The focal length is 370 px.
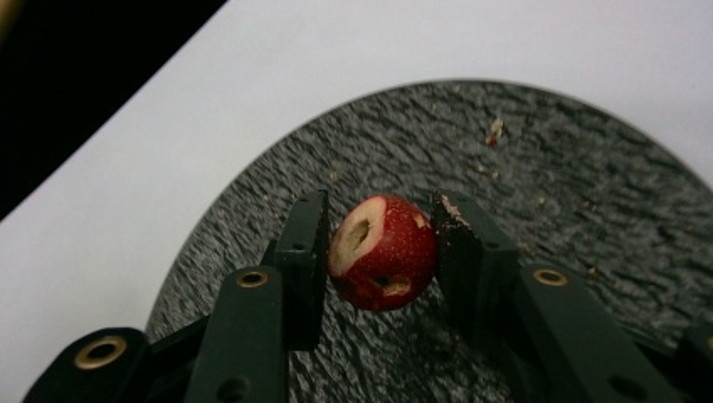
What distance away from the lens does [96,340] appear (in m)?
0.06

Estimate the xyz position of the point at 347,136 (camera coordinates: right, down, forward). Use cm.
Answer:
(-0.4, -3.2, 18.4)

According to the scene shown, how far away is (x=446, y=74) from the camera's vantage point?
0.686ft

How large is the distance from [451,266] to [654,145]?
0.265 ft

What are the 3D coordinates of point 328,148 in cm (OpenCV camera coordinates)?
(-1.4, -2.7, 18.6)

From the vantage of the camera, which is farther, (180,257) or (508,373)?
(180,257)

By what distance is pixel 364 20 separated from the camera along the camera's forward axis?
0.940ft

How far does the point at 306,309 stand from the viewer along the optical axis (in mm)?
76

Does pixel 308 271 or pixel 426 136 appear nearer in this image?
pixel 308 271

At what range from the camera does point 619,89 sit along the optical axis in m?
0.16

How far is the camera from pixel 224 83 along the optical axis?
332 millimetres

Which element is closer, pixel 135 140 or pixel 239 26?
pixel 135 140

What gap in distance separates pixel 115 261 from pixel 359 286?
0.23m

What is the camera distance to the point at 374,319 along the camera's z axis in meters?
0.14

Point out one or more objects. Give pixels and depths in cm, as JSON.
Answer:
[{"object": "small red fruit", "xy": [385, 252], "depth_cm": 8.8}, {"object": "plate", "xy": [589, 193], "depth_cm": 11.9}]

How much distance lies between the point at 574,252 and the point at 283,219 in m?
0.12

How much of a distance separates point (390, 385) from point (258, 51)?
0.32 meters

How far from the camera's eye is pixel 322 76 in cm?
26.6
